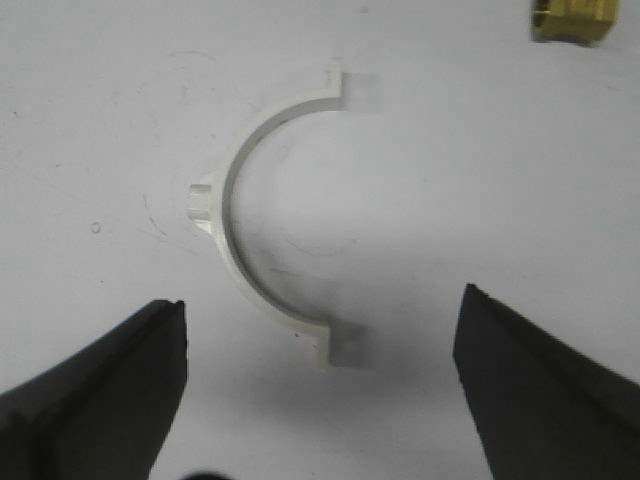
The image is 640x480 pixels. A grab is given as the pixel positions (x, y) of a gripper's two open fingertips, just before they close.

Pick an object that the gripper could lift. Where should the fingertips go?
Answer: [[194, 203], [252, 206]]

